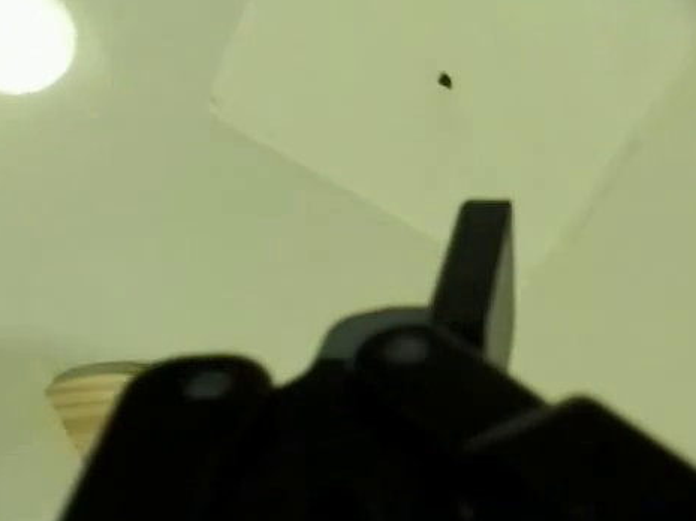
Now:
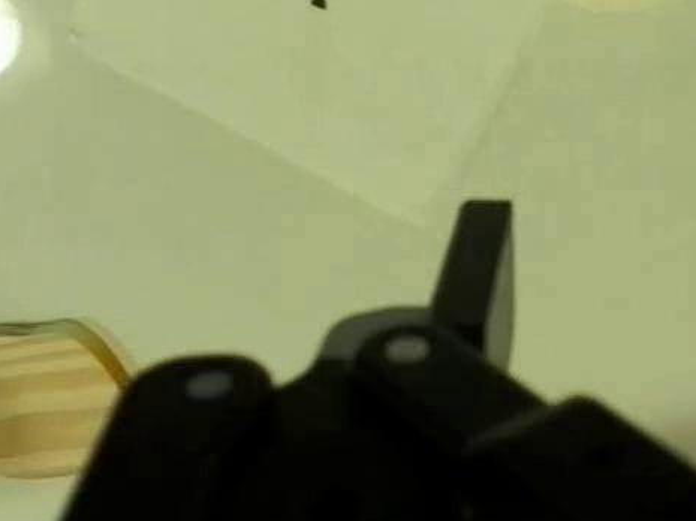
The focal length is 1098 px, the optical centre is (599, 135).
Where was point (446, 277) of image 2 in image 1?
on the gripper
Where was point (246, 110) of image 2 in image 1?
[369, 176]
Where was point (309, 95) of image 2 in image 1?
[429, 165]
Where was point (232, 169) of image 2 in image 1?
[352, 231]
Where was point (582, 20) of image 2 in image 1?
[694, 107]
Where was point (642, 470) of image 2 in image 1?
on the gripper
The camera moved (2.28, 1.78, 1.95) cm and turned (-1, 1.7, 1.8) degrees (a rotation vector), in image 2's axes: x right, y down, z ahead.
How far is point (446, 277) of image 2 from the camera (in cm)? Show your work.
Match in image 1: it moves with the camera, so can't triangulate
Estimated depth: about 13.4 cm
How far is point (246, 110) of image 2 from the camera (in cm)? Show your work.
Match in image 1: (369, 176)
Lens distortion: small
Without the rotation = (369, 176) rotated by (1, -1.7, -1.8) degrees = (336, 165)
Shift in x = 336 - 246 = 90 px
Pixels from centre = 336 - 599 = -263 px
Depth = (focal length * move right - pixels from centre * move ahead) / shift = (1098 * 2.28 - (-263) * 1.95) / 90 = (2503.44 - (-512.85)) / 90 = 3016.29 / 90 = 33.5 cm
